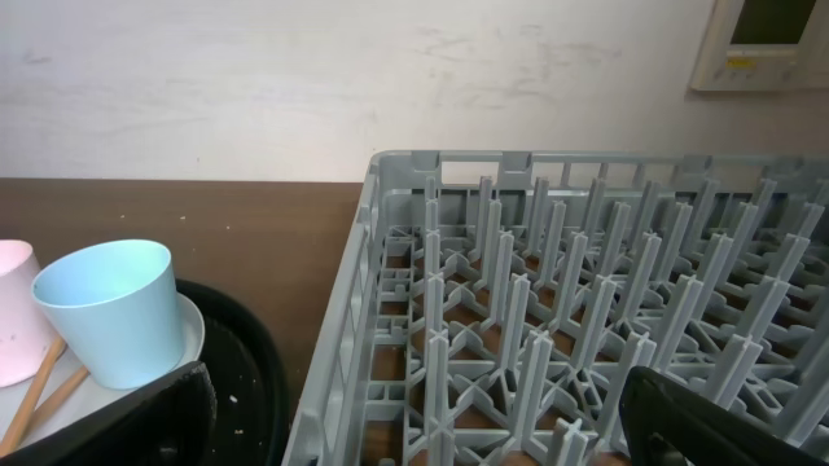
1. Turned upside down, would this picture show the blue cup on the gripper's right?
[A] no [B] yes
B
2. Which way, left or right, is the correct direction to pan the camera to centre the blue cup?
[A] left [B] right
A
